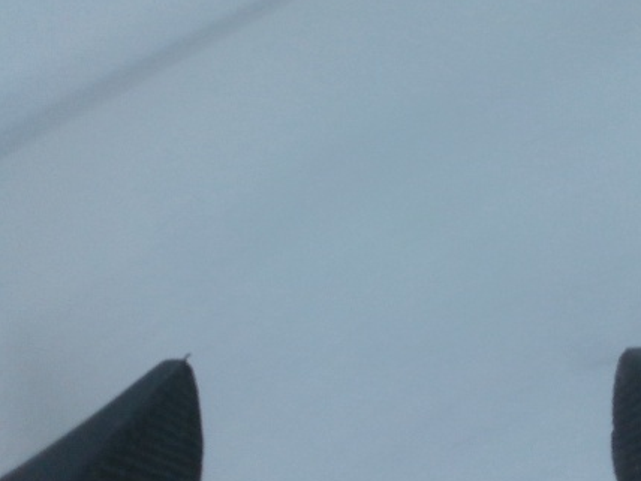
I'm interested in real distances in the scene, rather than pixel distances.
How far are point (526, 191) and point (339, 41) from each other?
7.77 inches

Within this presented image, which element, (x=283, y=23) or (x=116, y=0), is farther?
(x=283, y=23)

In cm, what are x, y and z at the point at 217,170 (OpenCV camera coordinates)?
(-7.8, -5.4, 52.7)

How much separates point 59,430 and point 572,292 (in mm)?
356

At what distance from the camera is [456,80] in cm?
52.8

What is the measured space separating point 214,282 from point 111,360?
0.086 metres

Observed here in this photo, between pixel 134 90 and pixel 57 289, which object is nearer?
pixel 57 289

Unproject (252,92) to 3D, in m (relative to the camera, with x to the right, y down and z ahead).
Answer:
(-0.054, -0.118, 0.548)

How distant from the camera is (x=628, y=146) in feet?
1.601

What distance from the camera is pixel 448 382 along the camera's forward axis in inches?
17.64

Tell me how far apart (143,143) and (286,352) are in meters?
0.204

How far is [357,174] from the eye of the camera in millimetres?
511

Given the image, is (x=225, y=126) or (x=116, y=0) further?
(x=225, y=126)

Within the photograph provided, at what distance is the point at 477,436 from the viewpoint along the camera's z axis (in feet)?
1.423

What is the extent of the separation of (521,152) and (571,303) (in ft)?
0.397

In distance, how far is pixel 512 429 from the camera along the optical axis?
0.432m

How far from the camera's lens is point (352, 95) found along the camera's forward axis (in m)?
0.536

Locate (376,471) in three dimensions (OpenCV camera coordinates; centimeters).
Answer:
(3.6, 14.8, 43.6)

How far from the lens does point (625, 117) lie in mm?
497

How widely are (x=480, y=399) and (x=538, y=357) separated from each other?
0.161 feet

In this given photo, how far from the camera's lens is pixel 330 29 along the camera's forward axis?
560 millimetres
